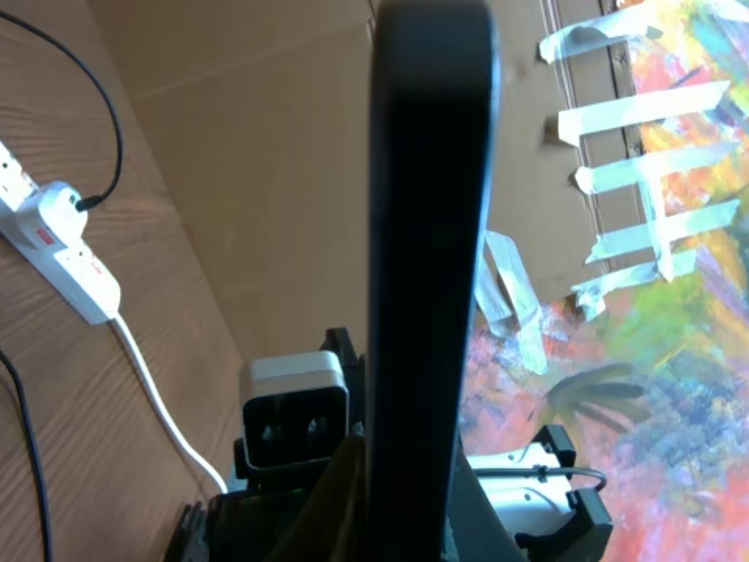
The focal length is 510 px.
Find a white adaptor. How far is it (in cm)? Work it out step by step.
Pixel: (31, 213)
Edges: (17, 249), (77, 192)
Size in pixels = sqrt((77 - 17)**2 + (249 - 192)**2) = 83 px
Real size ~ 7.4 cm
Distance = focal length * real size / size in pixels = 510 * 7.4 / 83 = 45.5 cm
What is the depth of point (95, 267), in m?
0.535
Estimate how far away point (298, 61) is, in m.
0.861
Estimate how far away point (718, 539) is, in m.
1.206
